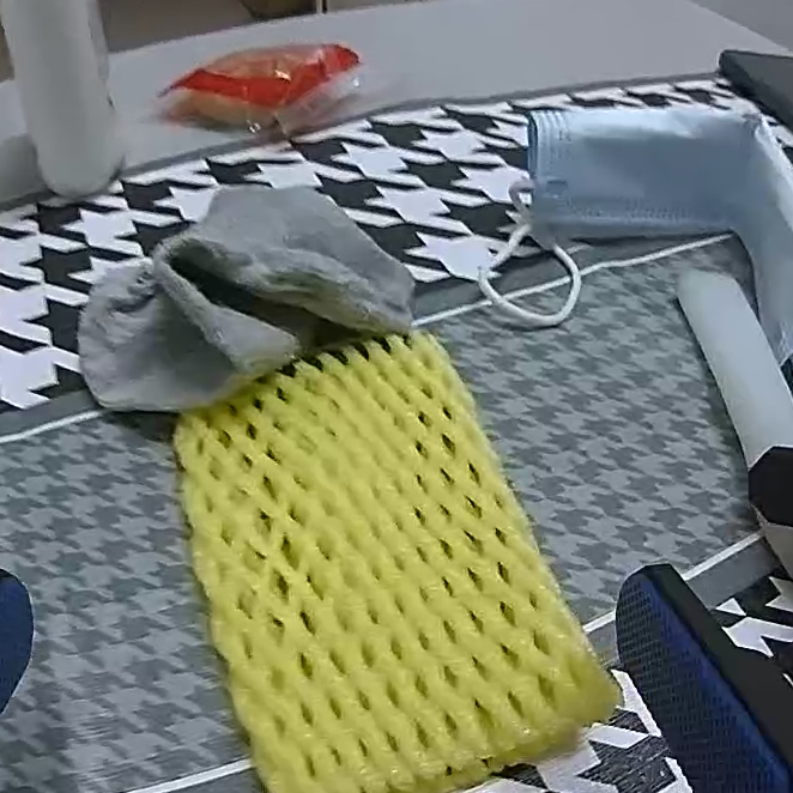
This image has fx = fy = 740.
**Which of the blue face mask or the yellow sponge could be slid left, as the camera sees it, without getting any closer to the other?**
the yellow sponge

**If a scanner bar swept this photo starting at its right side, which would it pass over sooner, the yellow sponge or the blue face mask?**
the blue face mask

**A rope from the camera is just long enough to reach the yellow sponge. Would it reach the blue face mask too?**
no

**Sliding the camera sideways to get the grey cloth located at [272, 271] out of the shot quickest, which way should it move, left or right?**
right

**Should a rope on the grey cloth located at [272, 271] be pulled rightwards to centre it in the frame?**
yes

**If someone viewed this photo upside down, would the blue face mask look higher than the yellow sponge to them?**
no

